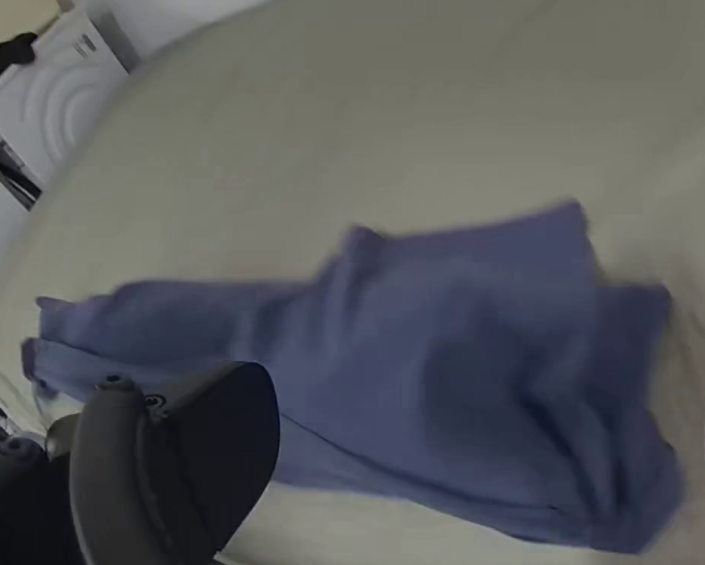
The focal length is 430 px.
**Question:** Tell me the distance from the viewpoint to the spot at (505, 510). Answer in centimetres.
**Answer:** 18.5 centimeters

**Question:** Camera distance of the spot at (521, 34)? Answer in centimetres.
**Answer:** 36.1 centimeters

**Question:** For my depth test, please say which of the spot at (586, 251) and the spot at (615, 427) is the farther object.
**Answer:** the spot at (586, 251)

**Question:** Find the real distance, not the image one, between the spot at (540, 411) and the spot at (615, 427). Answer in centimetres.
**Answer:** 3.9 centimeters

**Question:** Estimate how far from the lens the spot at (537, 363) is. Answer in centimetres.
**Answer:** 21.0 centimeters

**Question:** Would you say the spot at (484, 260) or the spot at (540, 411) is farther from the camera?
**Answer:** the spot at (484, 260)

